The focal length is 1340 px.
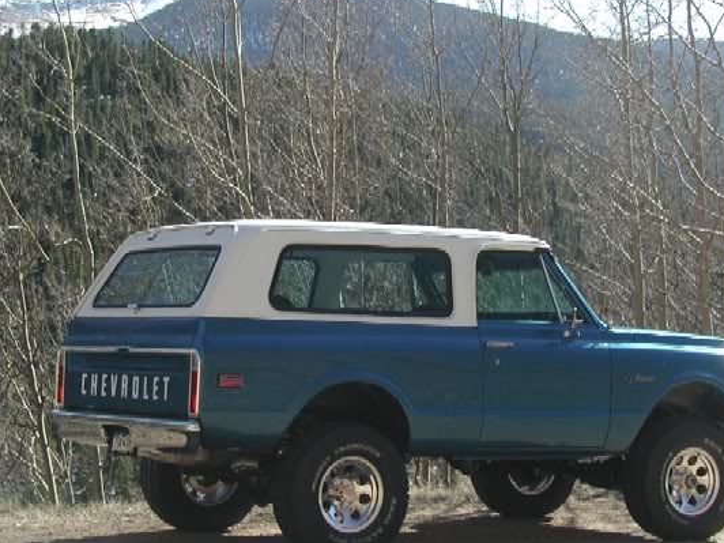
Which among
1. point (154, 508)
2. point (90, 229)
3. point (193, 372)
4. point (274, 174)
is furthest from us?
point (90, 229)

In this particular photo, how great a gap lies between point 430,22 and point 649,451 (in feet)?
46.8

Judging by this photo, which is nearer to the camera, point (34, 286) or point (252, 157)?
point (252, 157)

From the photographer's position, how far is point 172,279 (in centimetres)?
835

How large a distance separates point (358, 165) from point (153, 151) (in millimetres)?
4837

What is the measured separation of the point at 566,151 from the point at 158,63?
7630mm

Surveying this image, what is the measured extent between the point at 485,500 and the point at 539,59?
13.8 m

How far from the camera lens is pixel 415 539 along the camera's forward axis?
30.3 feet

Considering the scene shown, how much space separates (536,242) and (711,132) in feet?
26.4

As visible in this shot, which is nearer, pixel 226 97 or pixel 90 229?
pixel 226 97

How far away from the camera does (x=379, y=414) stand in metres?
8.54

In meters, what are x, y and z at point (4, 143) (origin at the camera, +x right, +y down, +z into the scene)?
(-6.89, -2.47, 25.96)

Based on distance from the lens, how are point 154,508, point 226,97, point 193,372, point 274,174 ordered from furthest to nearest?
point 274,174 > point 226,97 > point 154,508 > point 193,372

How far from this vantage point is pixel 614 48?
64.6 feet

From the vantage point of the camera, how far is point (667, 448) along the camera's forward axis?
9.21 meters

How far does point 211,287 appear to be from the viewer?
7.89 m

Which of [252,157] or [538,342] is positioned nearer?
[538,342]

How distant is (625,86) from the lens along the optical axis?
63.0ft

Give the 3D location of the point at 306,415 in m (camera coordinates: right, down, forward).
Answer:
(-0.34, 0.89, 8.22)

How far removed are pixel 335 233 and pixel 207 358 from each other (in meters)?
1.28

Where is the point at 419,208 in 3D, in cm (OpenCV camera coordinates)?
(112, -122, 2595)

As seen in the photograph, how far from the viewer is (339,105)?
68.2 ft

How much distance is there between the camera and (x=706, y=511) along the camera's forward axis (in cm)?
933
